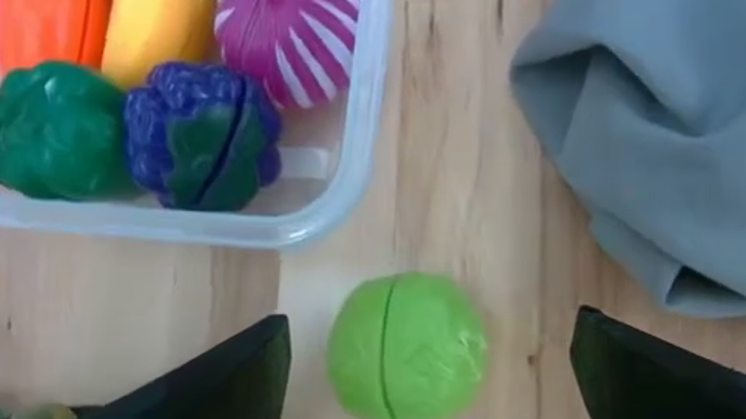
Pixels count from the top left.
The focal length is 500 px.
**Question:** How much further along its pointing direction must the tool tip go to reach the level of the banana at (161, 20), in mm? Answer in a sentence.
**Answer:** Ignoring sideways offset, the banana at (161, 20) is ahead of the fingertips along the approach axis by 94 mm.

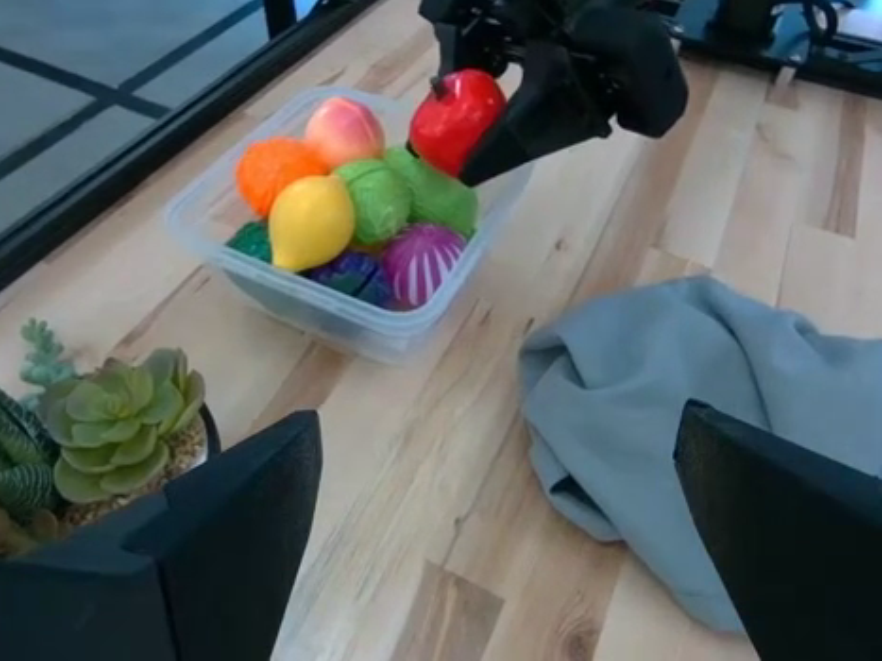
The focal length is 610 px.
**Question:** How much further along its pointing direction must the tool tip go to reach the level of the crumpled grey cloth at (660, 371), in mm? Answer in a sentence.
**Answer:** Ignoring sideways offset, the crumpled grey cloth at (660, 371) is ahead of the fingertips along the approach axis by 177 mm.

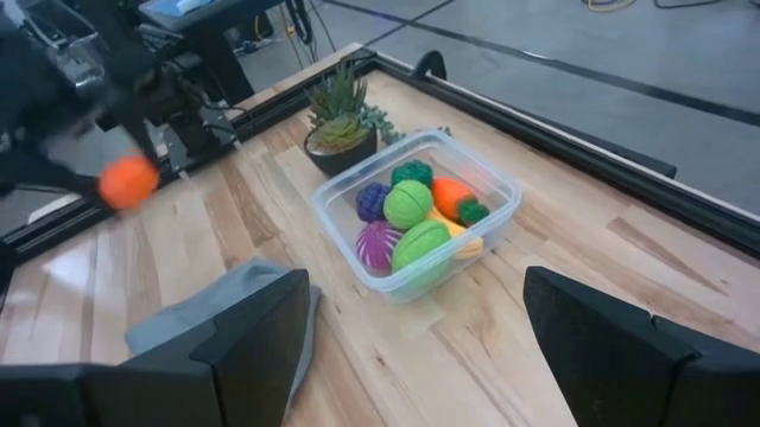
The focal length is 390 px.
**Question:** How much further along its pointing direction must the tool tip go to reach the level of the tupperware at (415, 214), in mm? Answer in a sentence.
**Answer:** Ignoring sideways offset, the tupperware at (415, 214) is ahead of the fingertips along the approach axis by 251 mm.

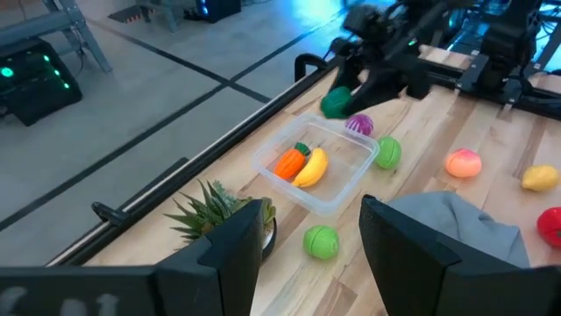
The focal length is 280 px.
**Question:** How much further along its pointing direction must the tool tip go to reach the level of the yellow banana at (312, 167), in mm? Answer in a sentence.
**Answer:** Ignoring sideways offset, the yellow banana at (312, 167) is ahead of the fingertips along the approach axis by 375 mm.

